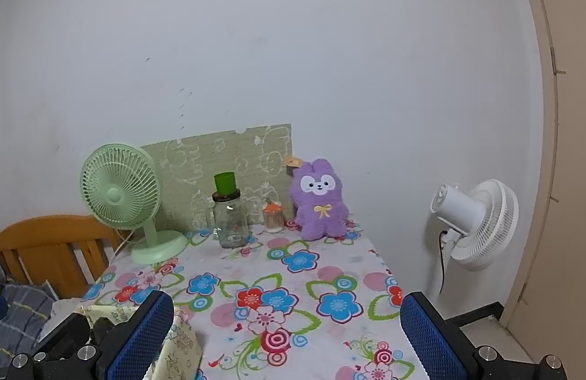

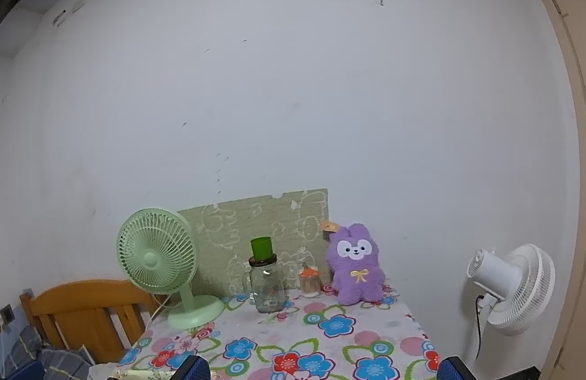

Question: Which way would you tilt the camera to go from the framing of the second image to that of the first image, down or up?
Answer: down

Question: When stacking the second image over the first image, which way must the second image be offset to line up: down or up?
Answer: up

